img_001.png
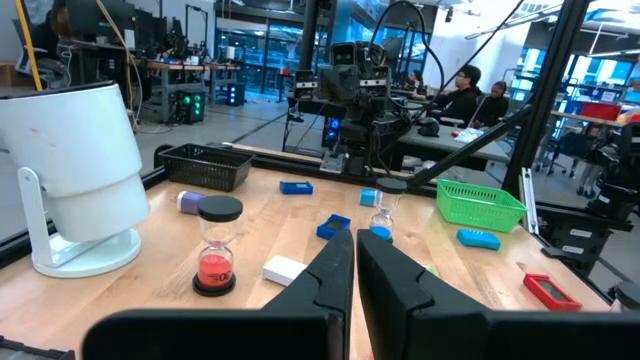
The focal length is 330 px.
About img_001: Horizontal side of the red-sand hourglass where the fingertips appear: right
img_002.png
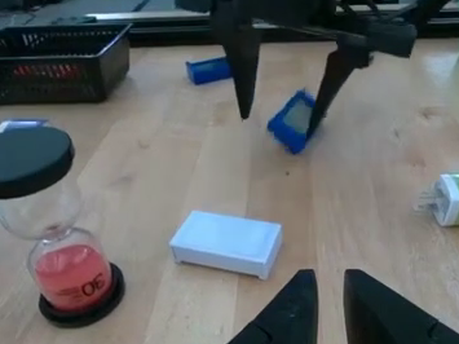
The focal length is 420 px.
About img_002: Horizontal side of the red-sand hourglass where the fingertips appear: right
